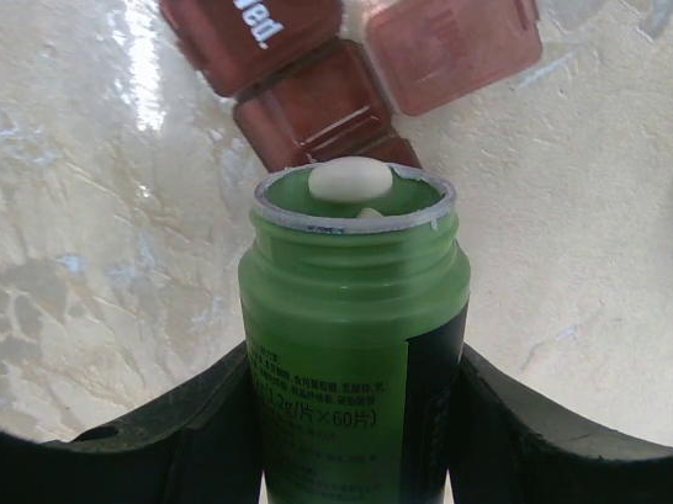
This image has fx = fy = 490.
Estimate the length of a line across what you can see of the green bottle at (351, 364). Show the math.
Real size ≈ 4.4 cm
Edge pixels: (250, 364), (459, 364)
Size in the image = 459 − 250 = 209 px
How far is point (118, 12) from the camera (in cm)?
13.2
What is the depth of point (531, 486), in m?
0.072
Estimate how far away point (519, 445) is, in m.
0.077
